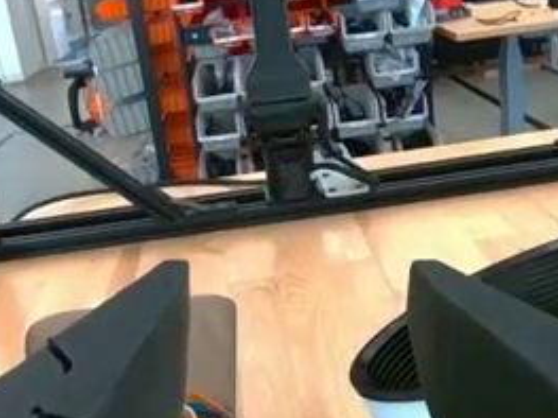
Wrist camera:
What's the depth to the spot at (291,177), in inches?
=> Close to 30.3 inches.
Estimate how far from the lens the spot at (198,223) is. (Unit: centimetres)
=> Its depth is about 76.3 centimetres.
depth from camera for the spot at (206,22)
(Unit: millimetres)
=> It's 2490 millimetres away.
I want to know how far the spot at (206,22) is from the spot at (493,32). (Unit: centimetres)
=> 100.4 centimetres
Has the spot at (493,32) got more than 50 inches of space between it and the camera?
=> Yep.
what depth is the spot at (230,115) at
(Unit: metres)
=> 2.490 metres.
